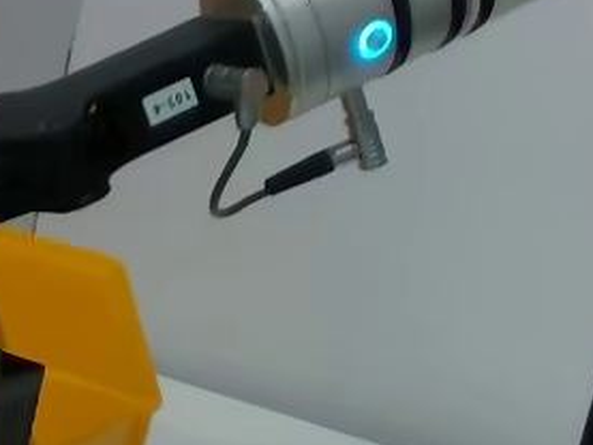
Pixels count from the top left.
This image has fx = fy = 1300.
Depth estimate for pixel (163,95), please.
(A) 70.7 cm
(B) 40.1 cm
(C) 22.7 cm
(B)
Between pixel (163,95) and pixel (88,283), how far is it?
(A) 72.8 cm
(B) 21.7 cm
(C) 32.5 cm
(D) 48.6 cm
(B)
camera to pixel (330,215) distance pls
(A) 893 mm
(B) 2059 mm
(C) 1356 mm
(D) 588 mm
(A)
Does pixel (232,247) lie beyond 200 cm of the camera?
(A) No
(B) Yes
(A)
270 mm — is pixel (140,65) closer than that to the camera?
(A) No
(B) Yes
(A)
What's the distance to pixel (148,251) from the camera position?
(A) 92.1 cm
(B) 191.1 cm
(A)
